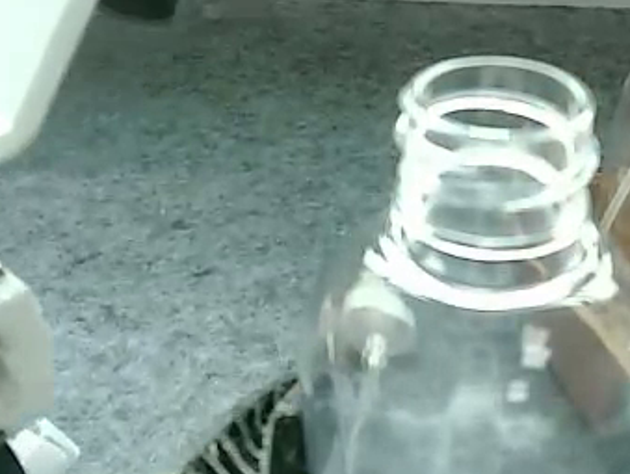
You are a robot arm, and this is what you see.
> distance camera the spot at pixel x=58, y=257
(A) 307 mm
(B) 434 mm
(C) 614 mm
A
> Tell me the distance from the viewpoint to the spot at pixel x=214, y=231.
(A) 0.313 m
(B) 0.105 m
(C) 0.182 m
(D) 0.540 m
A
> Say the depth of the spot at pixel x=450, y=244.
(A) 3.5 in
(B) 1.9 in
A
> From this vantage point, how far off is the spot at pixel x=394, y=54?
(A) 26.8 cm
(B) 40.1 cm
B
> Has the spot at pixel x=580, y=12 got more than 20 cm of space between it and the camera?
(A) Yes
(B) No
A
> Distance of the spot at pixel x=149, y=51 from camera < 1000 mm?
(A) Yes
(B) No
A
